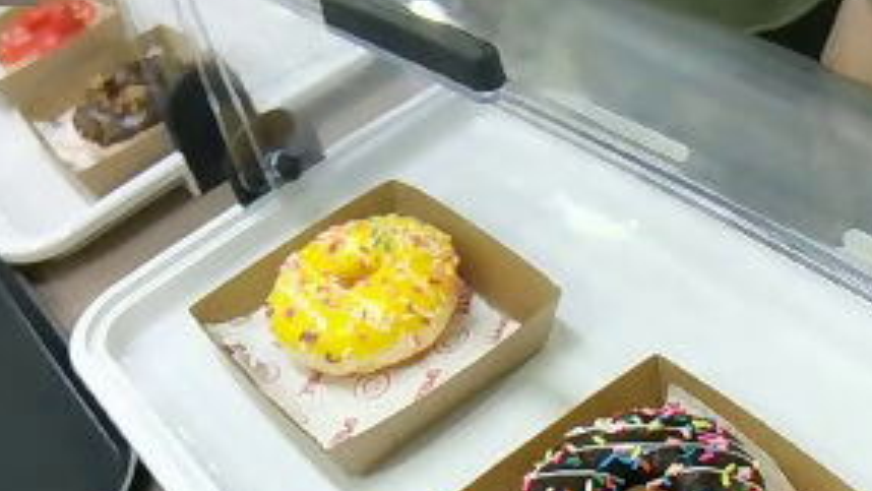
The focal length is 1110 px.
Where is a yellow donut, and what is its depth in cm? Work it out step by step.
Position in the image: (370, 291)
Edge pixels: (270, 319), (456, 273)
Size in pixels = sqrt((456 - 270)**2 + (319 - 273)**2) = 192 px
Physical size ~ 9.2 cm
Depth = focal length * physical size / size in pixels = 1110 * 9.2 / 192 = 53.2 cm
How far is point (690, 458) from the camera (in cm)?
39.2
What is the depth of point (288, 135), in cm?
57.9
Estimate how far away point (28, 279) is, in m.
0.65
